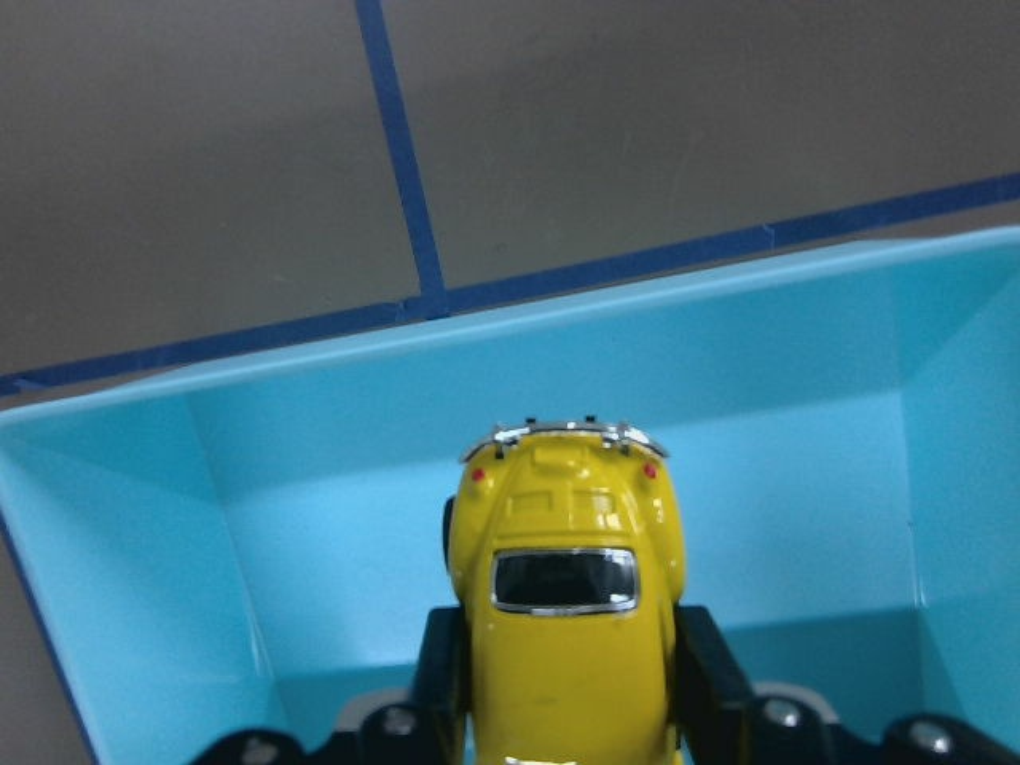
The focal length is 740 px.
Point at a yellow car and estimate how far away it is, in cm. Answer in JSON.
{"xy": [564, 537], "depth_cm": 13.8}
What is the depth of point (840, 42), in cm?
27.0
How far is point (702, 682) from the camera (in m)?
0.132
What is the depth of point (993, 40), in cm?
26.4
